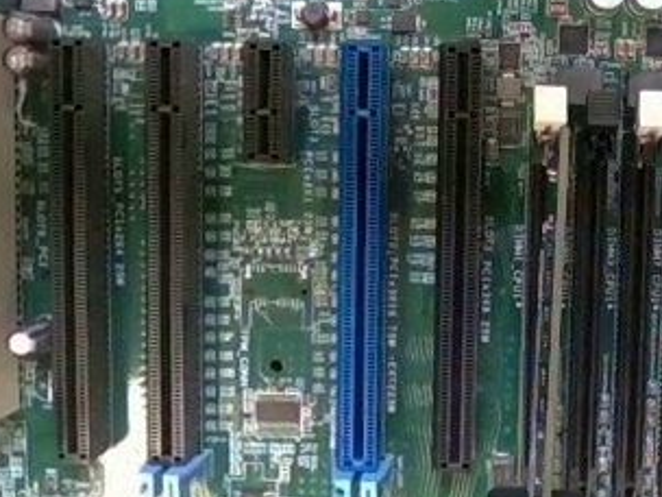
1. Find the real distance, not the image one, between the spot at x=229, y=57 and the spot at x=447, y=136.
[A] 10 cm
[B] 3 cm
[C] 5 cm
[D] 19 cm
[C] 5 cm
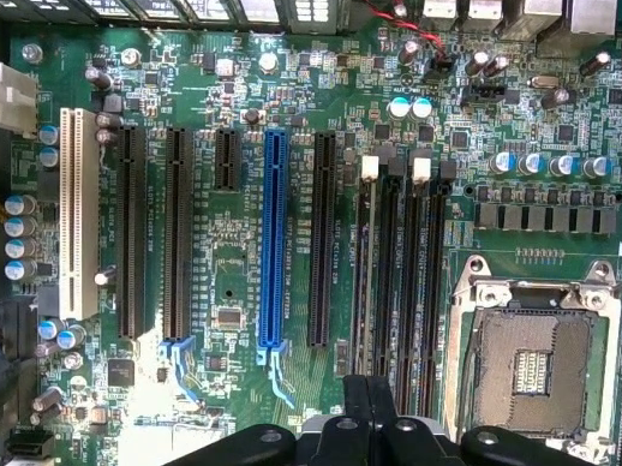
2. Find the real distance, not the image one, between the spot at x=604, y=198 and the bare processor socket seen at x=534, y=360.
[A] 3 cm
[B] 5 cm
[C] 2 cm
[D] 8 cm
[D] 8 cm
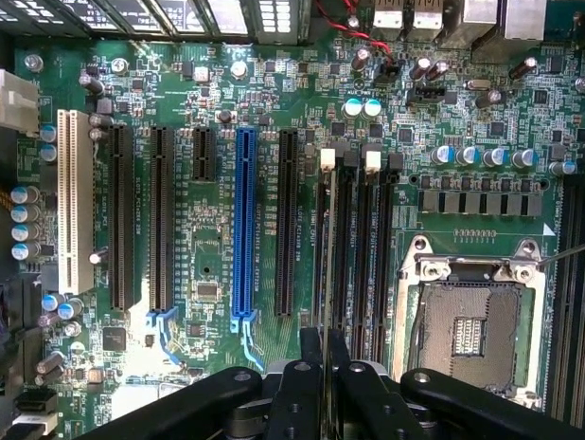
3. Find the real distance, not the image one, between the spot at x=49, y=390 and the empty CPU socket seen at x=469, y=322.
[A] 11 cm
[B] 22 cm
[B] 22 cm
